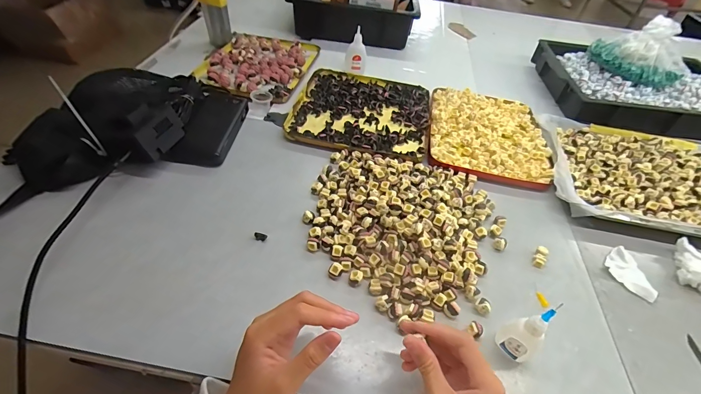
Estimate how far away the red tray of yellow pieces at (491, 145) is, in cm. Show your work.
Endpoints: (430, 123), (552, 153)
True size ~ 22.5 cm
Size in the image = sqrt((552 - 430)**2 + (153 - 123)**2) = 126 px
Focal length ~ 330 px
Depth = focal length * true size / size in the image = 330 * 22.5 / 126 = 58.9 cm
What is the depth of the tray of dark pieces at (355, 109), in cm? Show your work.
Endpoints: (293, 106), (428, 130)
True size ~ 25.5 cm
Size in the image = sqrt((428 - 293)**2 + (130 - 106)**2) = 137 px
Depth = focal length * true size / size in the image = 330 * 25.5 / 137 = 61.4 cm
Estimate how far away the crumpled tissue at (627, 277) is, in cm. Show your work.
Endpoints: (610, 251), (653, 302)
True size ~ 8.6 cm
Size in the image = sqrt((653 - 610)**2 + (302 - 251)**2) = 67 px
Depth = focal length * true size / size in the image = 330 * 8.6 / 67 = 42.4 cm
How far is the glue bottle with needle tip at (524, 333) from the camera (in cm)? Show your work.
Endpoints: (563, 303), (512, 359)
True size ~ 7.3 cm
Size in the image = sqrt((563 - 512)**2 + (359 - 303)**2) = 76 px
Depth = focal length * true size / size in the image = 330 * 7.3 / 76 = 31.7 cm
